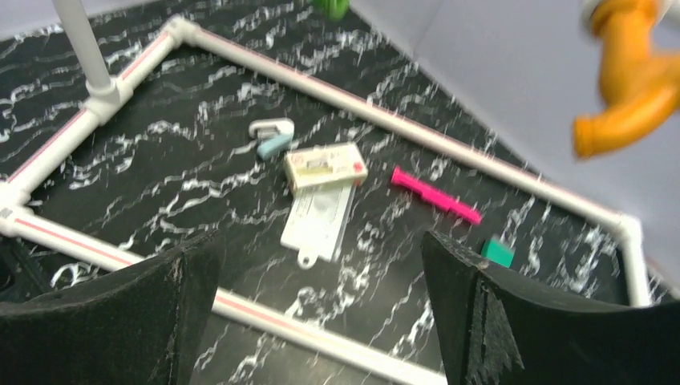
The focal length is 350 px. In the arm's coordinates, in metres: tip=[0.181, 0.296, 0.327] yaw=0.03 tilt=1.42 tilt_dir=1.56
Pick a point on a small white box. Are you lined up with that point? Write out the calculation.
Small white box: pixel (329, 166)
Where the gripper would land, going straight down: (271, 342)
Error right in the image ≈ 0.058 m
Error up in the image ≈ 0.228 m
Image right, in the arm's axes = (cos(yaw), sin(yaw)) = (cos(0.03), sin(0.03)) = (1.000, 0.030)
Image up, in the arm's axes = (-sin(yaw), cos(yaw)) = (-0.030, 1.000)
Move = error right × image right + error up × image up = 0.058 × (1.000, 0.030) + 0.228 × (-0.030, 1.000) = (0.051, 0.230) m
New position = tip + move = (0.181, 0.296) + (0.051, 0.230) = (0.232, 0.526) m
Distance to move = √(0.051² + 0.230²) = 0.236 m
Lined up (within 0.02 m)? 0.236 ≥ 0.02, so no
